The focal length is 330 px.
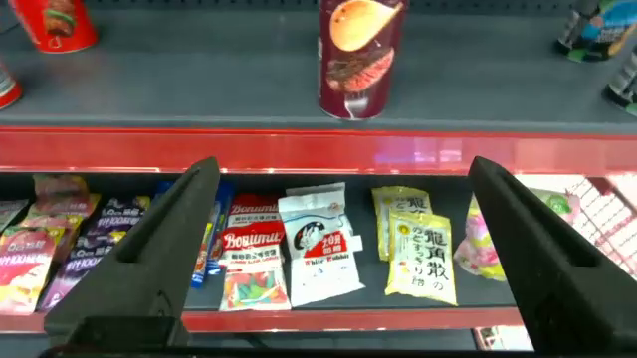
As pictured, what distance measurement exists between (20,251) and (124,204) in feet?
0.621

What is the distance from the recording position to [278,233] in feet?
2.099

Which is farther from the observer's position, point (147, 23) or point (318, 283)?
point (318, 283)

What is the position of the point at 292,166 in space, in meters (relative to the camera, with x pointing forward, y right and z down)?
(0.297, -0.024, -0.012)

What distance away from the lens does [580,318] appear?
0.070 m

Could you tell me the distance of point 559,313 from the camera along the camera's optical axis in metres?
0.077

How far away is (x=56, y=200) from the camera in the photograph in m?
0.728

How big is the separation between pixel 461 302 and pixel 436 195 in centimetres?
25.6

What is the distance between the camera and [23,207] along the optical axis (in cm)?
72.7

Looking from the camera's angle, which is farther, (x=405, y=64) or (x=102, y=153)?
(x=405, y=64)

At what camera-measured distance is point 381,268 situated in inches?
25.41

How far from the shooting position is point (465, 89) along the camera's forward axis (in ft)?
1.108

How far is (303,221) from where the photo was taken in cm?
65.9

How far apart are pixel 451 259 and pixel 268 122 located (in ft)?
1.691

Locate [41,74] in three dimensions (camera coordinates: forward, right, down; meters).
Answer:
(0.352, -0.299, -0.114)

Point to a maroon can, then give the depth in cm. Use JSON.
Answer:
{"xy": [360, 55], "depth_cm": 25.1}

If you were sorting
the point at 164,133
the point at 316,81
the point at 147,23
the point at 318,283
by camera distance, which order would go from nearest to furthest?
the point at 164,133, the point at 316,81, the point at 147,23, the point at 318,283

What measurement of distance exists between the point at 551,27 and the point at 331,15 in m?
0.429
